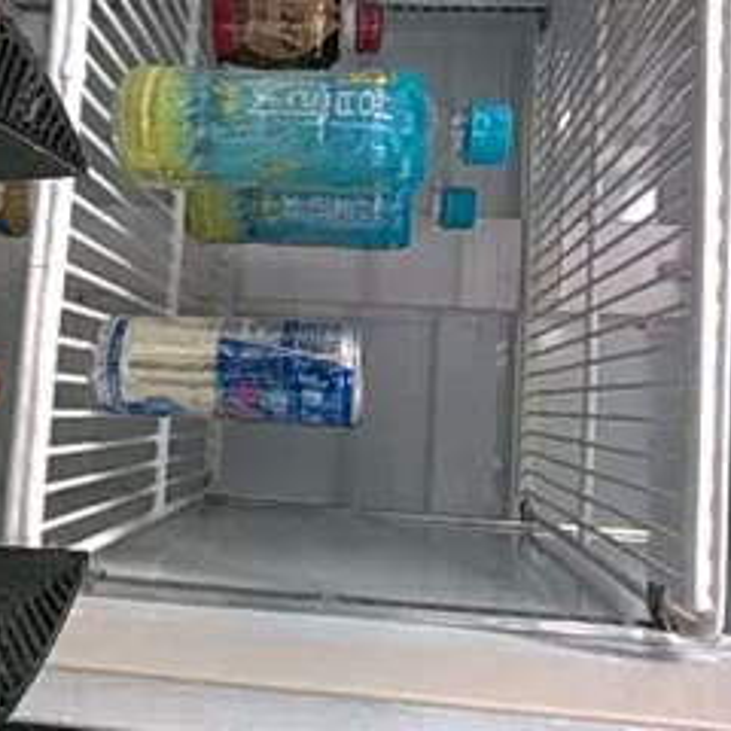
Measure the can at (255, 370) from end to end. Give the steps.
True size ~ 13.2 cm
Endpoints: (96, 362), (361, 376)
Apparent size = sqrt((361 - 96)**2 + (376 - 362)**2) = 265 px
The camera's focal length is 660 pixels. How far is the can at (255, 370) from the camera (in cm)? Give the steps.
Distance = focal length * true size / apparent size = 660 * 13.2 / 265 = 32.9 cm
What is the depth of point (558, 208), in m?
0.54
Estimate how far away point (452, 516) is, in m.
0.58
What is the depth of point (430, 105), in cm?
33.7
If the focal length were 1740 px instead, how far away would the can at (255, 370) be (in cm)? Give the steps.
Distance = focal length * true size / apparent size = 1740 * 13.2 / 265 = 86.7 cm
